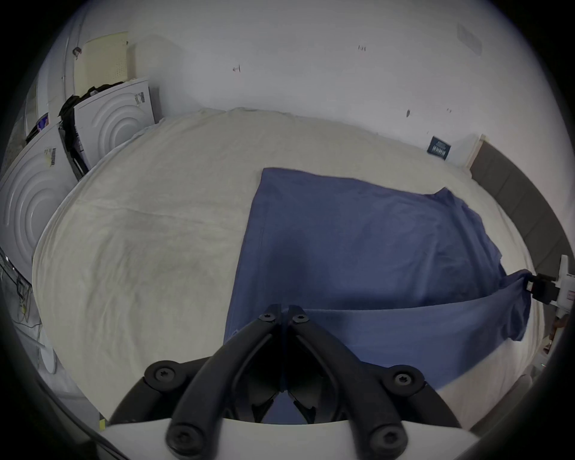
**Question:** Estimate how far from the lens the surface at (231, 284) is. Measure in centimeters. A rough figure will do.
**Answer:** about 17 cm

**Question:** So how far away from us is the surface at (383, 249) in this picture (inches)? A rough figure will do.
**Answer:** about 9 in

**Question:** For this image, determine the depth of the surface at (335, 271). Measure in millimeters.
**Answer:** about 191 mm

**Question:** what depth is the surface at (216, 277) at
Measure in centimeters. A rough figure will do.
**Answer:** about 17 cm

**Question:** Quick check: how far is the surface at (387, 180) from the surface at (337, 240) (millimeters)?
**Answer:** about 253 mm

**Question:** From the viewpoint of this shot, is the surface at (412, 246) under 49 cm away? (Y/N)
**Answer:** Y

